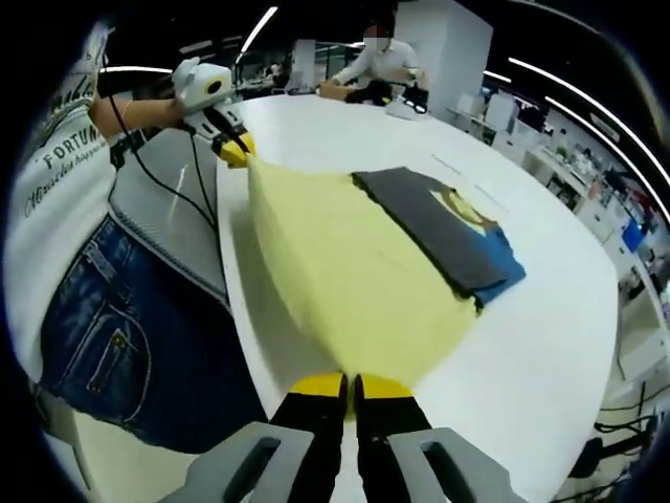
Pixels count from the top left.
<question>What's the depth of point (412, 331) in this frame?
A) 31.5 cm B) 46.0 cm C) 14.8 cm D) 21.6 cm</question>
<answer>D)</answer>
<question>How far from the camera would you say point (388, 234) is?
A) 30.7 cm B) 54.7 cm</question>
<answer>A)</answer>
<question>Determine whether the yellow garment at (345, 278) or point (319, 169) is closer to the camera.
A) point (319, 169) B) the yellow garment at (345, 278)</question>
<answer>B)</answer>
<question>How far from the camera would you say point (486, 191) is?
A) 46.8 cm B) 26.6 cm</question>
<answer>A)</answer>
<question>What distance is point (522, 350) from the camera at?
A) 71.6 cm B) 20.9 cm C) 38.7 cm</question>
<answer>B)</answer>
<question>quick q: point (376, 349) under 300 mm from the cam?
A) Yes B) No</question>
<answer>A)</answer>
